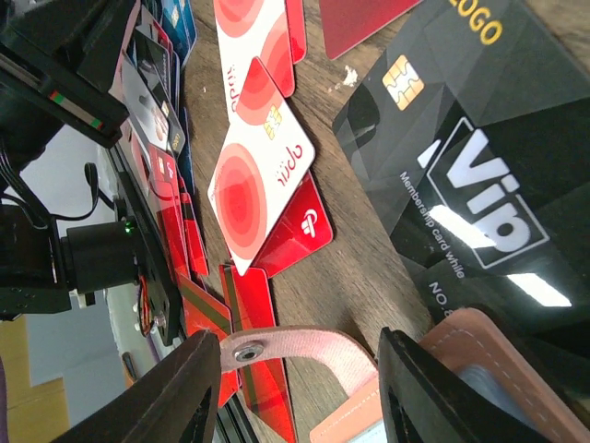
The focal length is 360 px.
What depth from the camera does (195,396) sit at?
8.0 cm

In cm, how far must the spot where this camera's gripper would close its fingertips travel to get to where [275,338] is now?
2.0

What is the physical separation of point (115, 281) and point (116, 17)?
0.23 metres

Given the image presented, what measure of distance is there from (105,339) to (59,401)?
0.57 meters

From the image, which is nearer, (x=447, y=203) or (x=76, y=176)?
(x=447, y=203)

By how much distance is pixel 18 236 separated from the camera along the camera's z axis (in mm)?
279

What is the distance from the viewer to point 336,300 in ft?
0.41

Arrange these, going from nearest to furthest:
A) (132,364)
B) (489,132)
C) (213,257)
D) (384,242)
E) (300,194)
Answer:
(489,132), (384,242), (300,194), (213,257), (132,364)

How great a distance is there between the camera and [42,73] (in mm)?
193

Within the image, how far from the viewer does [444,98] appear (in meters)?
0.08

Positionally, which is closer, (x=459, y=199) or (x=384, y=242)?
(x=459, y=199)

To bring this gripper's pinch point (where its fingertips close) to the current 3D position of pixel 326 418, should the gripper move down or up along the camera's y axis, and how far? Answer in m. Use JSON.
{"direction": "down", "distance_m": 0.039}

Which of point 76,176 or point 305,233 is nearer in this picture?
point 305,233

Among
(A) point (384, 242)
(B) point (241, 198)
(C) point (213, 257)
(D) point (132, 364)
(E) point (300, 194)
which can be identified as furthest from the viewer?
(D) point (132, 364)

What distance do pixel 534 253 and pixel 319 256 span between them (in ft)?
0.23

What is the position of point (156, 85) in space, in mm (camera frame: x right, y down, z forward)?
(-86, -85, 224)

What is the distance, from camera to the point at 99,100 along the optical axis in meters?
0.21

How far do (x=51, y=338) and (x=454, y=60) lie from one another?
388.8 centimetres

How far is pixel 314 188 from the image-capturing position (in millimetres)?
123

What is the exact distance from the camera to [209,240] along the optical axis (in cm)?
21.8

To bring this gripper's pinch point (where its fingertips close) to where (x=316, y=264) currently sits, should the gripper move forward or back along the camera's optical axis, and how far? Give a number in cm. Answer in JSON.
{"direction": "forward", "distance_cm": 3.6}

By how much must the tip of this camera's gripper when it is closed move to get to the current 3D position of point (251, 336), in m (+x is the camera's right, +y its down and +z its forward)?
(-0.014, 0.001, 0.015)

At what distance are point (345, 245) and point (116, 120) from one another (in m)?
0.18

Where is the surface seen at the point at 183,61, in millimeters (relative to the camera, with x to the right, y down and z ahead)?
(-63, -93, 207)

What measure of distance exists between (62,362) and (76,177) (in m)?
3.24

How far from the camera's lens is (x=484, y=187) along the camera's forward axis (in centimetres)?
7.6

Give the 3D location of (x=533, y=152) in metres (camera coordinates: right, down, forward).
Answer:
(0.045, -0.013, 0.067)
